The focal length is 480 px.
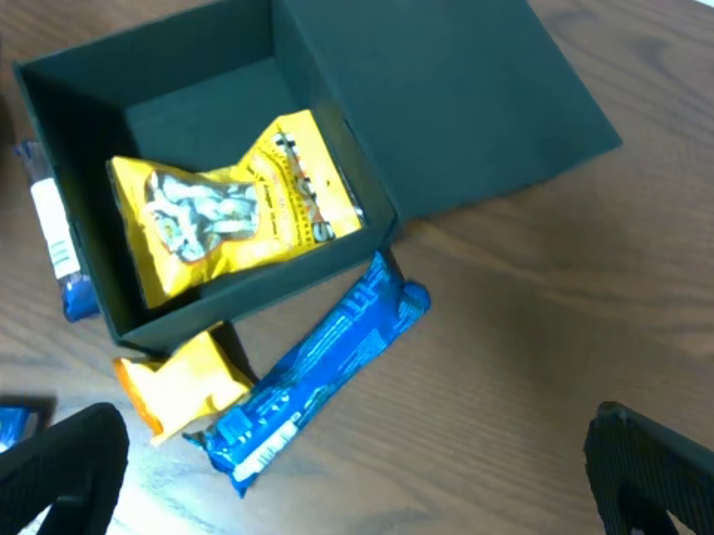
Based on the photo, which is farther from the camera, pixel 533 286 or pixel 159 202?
pixel 533 286

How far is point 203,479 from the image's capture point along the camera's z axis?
0.32 meters

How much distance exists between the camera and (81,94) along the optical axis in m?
0.34

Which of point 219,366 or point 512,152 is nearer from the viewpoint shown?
point 219,366

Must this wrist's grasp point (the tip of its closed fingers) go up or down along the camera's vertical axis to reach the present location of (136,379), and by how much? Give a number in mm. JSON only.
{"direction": "down", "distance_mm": 37}

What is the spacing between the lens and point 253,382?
337 mm

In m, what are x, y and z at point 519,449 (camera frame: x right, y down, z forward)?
(0.117, 0.131, 0.346)

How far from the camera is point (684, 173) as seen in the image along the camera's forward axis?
0.42 meters

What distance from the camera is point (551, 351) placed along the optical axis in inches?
14.48

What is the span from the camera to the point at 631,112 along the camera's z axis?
432 mm

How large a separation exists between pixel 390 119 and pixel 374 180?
0.414 ft

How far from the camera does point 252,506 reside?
319 mm

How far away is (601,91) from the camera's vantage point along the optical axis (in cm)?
43.5

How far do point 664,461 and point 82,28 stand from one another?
0.49m

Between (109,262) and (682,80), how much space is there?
1.676 feet

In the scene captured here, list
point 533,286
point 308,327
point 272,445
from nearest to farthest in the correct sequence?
point 272,445 → point 308,327 → point 533,286

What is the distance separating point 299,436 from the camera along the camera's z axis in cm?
33.3

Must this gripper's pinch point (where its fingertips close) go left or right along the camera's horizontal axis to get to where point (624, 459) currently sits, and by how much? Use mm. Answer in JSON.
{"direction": "right", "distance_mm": 46}

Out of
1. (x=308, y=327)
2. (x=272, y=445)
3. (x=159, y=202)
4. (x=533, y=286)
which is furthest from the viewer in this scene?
(x=533, y=286)

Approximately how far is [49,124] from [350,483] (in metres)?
0.31

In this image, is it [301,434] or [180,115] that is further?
[180,115]

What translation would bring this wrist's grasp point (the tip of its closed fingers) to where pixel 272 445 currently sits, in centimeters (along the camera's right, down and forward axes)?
(-4.9, 7.2, 19.4)

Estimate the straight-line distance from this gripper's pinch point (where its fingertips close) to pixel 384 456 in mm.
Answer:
260

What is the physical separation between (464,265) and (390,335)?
97mm

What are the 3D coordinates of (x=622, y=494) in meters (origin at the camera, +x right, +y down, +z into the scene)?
(0.045, 0.038, 0.081)

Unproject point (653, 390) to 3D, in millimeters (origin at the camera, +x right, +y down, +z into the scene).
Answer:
(226, 94, 369)

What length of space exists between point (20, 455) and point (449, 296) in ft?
1.06
